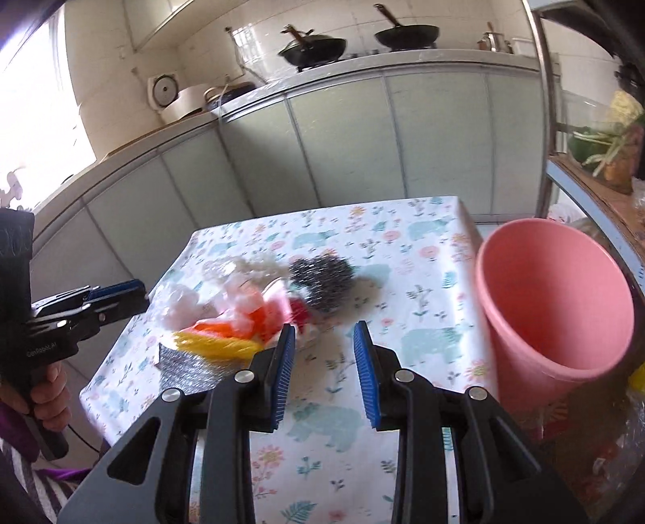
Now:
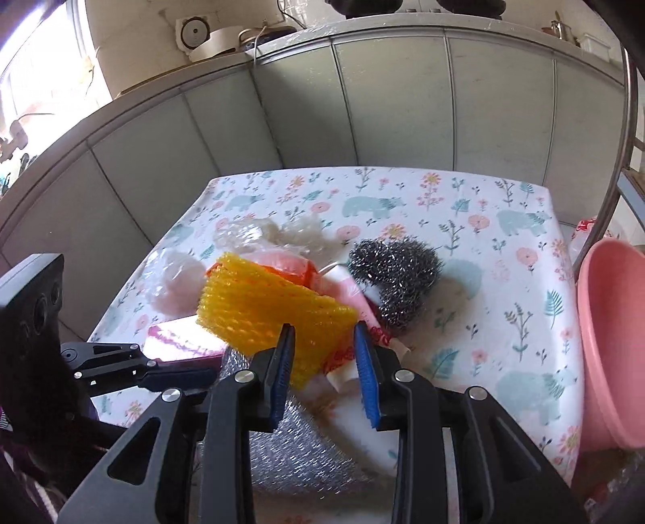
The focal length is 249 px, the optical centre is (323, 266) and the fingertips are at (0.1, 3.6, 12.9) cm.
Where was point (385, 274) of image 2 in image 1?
[314, 281]
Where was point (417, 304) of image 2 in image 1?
[339, 296]
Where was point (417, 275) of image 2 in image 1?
[337, 279]
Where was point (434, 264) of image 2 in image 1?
[350, 271]
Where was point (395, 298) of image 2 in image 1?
[322, 295]
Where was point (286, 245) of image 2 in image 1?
[251, 272]
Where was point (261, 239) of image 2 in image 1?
[235, 270]
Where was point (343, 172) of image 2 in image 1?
[293, 216]
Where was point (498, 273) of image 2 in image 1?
[403, 268]
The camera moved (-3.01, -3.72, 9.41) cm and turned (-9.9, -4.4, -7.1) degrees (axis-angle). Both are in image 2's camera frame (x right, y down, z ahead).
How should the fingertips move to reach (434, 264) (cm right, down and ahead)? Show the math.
Same point in image 1: (350, 271)
Lens distortion: too large to triangulate
Estimated depth ~ 15.7 cm
Right of the camera ~ 7.5 cm
Down from the camera ~ -0.1 cm
Offset = (right, down, depth) - fingertips = (7.5, -0.1, 15.7) - (0.1, 3.6, 12.9) = (7.4, -3.7, 2.8) cm
Between the fingers? no
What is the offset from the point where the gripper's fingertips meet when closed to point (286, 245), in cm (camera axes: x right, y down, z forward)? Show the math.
Same point in image 1: (251, 272)
Lens distortion: small
With the camera's turn undone = (251, 272) rotated by (9.9, 4.4, 7.1) degrees = (273, 221)
Disparity in y = 221 - 245 = -24 px
Pixels from centre = 221 - 266 = -45 px
Depth = (focal length * move down - pixels from centre * move ahead) / disparity = (249 * (-3.72) - (-45) * 9.41) / (-24) = (-926.28 - (-423.45)) / (-24) = -502.83 / (-24) = 21.0 cm
Right of the camera = (x - centre x) * depth / focal length = (286 - 323) * 21.0 / 249 = -3.1 cm
Down from the camera = (y - centre y) * depth / focal length = (245 - 266) * 21.0 / 249 = -1.8 cm
Offset = (right, down, depth) - fingertips = (-3.1, -1.8, 21.0) - (0.1, 3.6, 12.9) = (-3.2, -5.4, 8.1) cm
Between the fingers? no
